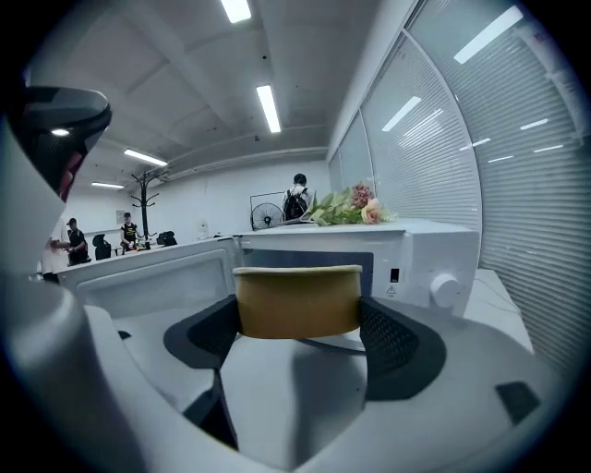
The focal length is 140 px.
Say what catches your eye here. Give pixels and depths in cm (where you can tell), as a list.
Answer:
- container (296, 300)
- white microwave (405, 261): 17.2 cm

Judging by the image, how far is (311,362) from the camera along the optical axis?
243 mm

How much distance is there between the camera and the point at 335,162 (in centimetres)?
324.8

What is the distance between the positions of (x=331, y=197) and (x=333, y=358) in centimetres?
40.6

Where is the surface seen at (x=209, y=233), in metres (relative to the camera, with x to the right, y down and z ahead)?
(-3.200, -0.021, 4.638)

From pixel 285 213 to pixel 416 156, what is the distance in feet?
5.437

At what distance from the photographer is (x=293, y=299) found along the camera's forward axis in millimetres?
76

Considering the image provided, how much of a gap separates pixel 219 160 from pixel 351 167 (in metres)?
4.217

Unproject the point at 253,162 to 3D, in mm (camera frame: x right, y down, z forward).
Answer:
(-1457, -2433, 4326)

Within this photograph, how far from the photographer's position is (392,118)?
0.974m

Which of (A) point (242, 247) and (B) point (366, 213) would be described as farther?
(A) point (242, 247)

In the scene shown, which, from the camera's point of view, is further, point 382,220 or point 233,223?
point 233,223

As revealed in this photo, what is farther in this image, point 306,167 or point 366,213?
point 306,167

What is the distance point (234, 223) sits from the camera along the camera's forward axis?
14.936 feet

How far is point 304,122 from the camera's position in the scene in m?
3.373

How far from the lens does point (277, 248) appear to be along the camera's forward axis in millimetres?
296

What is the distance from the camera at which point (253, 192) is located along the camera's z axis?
14.517ft

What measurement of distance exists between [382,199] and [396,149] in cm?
61.4
